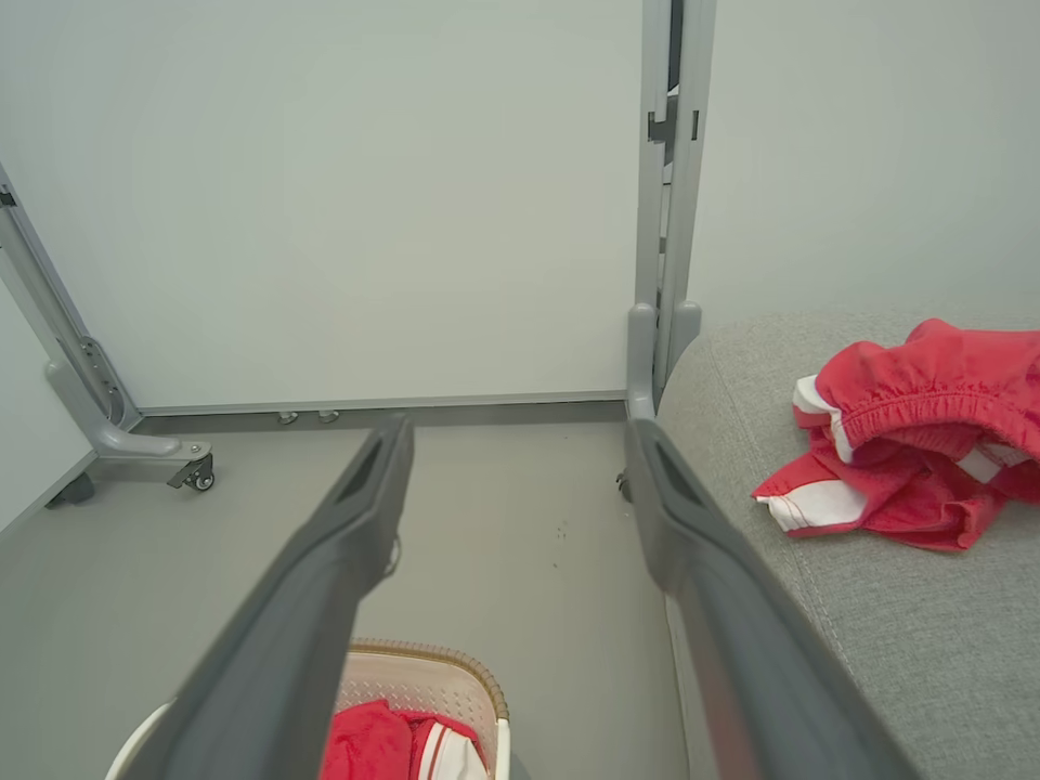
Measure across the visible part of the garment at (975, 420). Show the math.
Real size ≈ 11.2 cm
Edge pixels: (967, 550), (982, 330)
Size in pixels = sqrt((982 - 967)^2 + (550 - 330)^2) = 221 px
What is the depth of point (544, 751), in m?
0.527
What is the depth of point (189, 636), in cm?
68.6
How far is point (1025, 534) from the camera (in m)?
0.263
